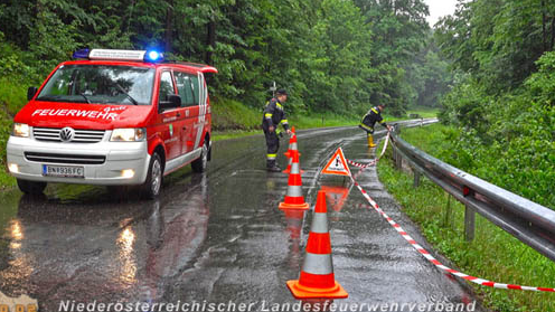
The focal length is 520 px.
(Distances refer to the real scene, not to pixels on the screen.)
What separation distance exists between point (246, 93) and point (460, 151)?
2306cm

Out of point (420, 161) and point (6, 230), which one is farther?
point (420, 161)

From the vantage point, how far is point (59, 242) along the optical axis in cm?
577

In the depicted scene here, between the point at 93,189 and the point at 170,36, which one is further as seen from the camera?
the point at 170,36

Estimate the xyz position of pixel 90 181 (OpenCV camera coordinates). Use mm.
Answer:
(-2704, 375, 7618)

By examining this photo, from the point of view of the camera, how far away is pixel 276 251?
567 centimetres

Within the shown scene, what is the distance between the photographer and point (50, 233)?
20.2 feet

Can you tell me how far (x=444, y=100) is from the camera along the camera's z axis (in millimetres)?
48202

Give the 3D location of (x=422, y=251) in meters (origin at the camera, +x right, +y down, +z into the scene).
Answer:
(1.57, 1.03, 5.50)

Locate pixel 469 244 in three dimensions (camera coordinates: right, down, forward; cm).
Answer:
(223, 103, 587)

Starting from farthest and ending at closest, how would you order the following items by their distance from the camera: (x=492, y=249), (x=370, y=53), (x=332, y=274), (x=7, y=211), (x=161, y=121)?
(x=370, y=53), (x=161, y=121), (x=7, y=211), (x=492, y=249), (x=332, y=274)

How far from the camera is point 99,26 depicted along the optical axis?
22.2m

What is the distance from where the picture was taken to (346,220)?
7.44 m

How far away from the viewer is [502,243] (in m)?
6.46

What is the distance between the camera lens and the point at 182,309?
12.9 ft

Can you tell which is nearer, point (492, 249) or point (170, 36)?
point (492, 249)

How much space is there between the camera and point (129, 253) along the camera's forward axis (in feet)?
17.7

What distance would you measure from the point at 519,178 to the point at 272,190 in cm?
505

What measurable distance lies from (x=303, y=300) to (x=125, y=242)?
252cm

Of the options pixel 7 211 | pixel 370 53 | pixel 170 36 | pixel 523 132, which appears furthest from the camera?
pixel 370 53

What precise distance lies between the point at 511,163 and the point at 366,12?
7237 centimetres

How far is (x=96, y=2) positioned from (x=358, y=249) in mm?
21275

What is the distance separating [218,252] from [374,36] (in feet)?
253
